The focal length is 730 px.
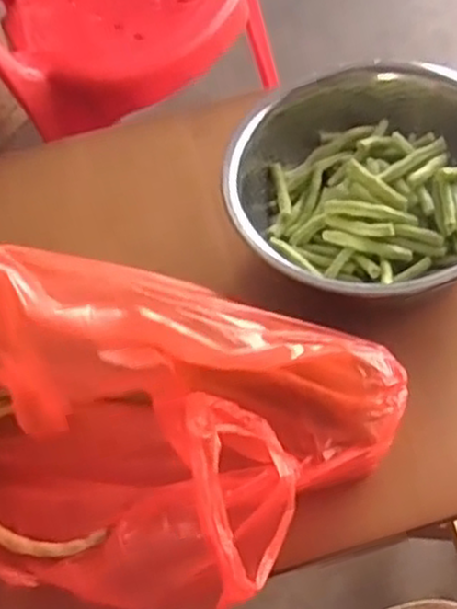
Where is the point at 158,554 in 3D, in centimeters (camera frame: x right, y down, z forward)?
(-4.6, 16.0, 45.8)

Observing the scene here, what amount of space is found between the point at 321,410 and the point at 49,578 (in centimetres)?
22.0

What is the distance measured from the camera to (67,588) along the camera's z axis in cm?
49.2

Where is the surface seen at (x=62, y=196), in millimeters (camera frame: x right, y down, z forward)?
(-153, -95, 760)

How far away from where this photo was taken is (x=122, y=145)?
805mm

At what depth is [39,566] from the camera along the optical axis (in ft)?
1.665

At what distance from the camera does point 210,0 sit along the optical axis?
1.234m

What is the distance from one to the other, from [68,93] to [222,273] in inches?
24.51

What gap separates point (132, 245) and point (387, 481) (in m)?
0.324

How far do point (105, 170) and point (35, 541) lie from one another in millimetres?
389

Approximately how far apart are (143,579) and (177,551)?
0.095 ft

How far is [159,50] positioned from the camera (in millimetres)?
1192

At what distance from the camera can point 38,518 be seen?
54.4 cm

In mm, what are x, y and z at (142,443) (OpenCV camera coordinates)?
(-63, 104, 543)

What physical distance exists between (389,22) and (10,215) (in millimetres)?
1215

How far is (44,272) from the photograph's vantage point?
1.844ft

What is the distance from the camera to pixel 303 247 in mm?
642

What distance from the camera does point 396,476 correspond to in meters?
0.514
